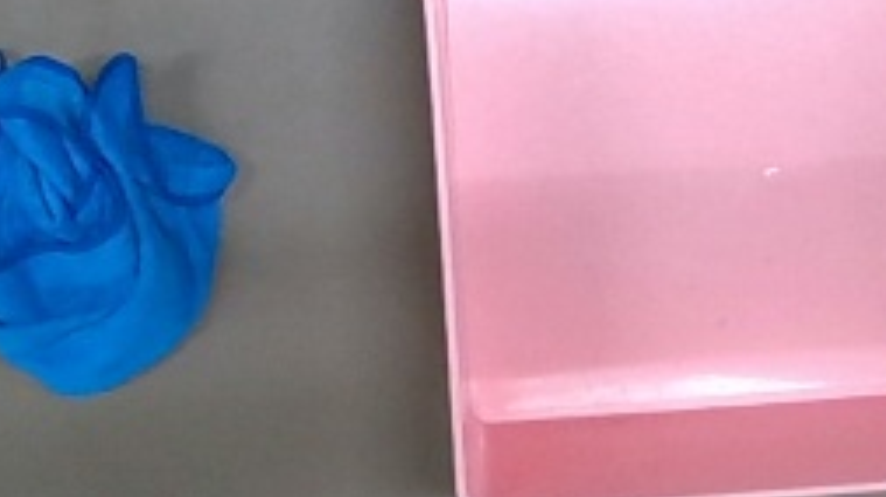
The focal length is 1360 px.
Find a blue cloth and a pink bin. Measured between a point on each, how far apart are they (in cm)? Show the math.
Blue cloth: pixel (89, 204), depth: about 59.9 cm
Pink bin: pixel (835, 197), depth: about 64.4 cm
Difference across the image: about 34.2 cm
Depth difference = 64.4 - 59.9 = 4.5 cm
Straight-line distance = sqrt(difference across the image^2 + depth difference^2) = sqrt(34.2^2 + 4.5^2) = 34.5 cm
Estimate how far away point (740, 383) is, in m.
0.653
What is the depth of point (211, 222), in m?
0.629
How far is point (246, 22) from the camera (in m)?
0.630
